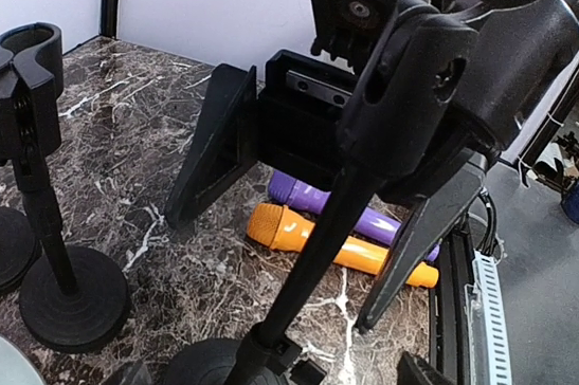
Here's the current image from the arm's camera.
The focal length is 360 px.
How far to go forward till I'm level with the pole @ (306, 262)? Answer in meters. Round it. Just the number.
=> 0.04
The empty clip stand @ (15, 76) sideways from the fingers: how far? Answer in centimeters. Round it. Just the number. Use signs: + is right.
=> -12
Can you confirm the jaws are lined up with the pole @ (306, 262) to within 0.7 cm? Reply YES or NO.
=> NO
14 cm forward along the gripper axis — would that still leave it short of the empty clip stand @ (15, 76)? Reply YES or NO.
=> NO
